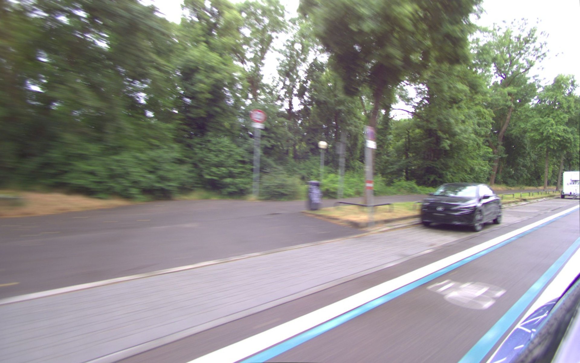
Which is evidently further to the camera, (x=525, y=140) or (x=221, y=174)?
(x=525, y=140)

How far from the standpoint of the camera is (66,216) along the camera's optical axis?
8.41 meters

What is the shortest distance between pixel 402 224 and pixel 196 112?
1231cm

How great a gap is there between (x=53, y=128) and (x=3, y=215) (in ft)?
12.3

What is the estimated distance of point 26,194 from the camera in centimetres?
956

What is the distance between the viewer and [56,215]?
8.44 m

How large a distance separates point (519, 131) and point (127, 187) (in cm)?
4507

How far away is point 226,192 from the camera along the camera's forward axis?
1847 cm

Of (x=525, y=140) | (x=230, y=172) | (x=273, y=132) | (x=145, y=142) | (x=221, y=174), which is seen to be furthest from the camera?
(x=525, y=140)

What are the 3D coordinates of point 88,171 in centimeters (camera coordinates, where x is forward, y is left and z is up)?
(1121, 739, 22)

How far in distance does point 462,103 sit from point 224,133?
21.5m

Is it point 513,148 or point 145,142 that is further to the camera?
point 513,148

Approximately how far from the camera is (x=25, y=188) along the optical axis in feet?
34.2

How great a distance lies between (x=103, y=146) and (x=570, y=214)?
2088 centimetres

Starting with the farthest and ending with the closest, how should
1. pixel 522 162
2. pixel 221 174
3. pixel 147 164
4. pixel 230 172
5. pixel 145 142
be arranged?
pixel 522 162 → pixel 230 172 → pixel 221 174 → pixel 145 142 → pixel 147 164

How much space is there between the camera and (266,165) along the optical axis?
847 inches

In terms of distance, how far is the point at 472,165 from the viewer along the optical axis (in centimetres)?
3211

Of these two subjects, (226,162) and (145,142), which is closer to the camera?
(145,142)

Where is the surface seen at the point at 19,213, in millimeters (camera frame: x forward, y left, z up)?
(8309, 7385, -933)

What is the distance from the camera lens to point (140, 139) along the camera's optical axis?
1523 centimetres

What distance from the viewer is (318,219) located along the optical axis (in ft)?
31.4

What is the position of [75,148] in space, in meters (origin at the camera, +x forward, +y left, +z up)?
(10.80, 7.57, 1.04)

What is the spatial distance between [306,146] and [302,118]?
6.30 metres
